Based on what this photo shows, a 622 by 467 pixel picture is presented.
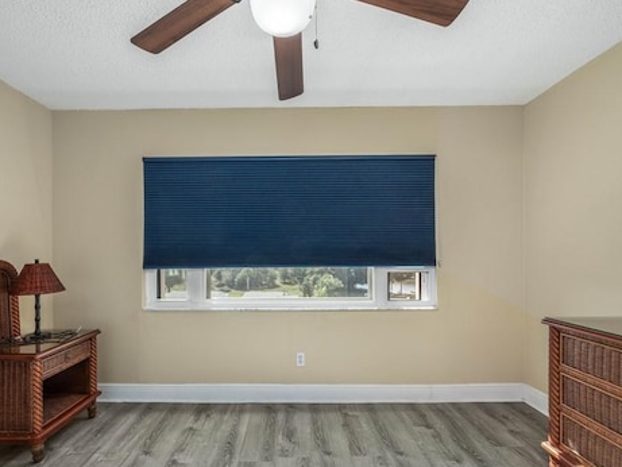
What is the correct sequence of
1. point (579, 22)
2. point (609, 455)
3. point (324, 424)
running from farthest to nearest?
1. point (324, 424)
2. point (579, 22)
3. point (609, 455)

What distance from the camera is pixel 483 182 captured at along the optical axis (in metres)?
3.17

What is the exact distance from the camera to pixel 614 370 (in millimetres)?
1708

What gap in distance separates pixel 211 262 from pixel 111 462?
151cm

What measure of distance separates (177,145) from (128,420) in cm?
224

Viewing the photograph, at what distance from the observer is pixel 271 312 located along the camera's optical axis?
304 cm

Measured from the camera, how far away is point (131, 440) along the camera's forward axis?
91.7 inches

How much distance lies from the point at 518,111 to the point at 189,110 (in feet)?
9.18

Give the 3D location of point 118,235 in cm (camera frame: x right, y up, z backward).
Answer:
(-167, -2, -302)

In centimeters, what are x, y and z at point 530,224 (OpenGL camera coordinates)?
(180, 6, -308)

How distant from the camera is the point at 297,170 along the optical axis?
306 cm

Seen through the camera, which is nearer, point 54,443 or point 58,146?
point 54,443

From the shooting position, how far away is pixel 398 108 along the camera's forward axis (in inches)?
125

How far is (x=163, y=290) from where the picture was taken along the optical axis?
3.12 metres

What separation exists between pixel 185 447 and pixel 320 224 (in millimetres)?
1898

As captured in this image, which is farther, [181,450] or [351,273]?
[351,273]

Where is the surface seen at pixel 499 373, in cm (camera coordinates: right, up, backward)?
(159, -119, -309)

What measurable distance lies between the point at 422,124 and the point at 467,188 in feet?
2.16

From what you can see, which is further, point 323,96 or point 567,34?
point 323,96

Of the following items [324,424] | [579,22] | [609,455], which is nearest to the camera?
[609,455]

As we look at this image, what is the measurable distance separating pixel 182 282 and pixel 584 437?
2.91m

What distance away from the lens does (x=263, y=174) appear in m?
3.04

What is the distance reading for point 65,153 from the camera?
9.95ft
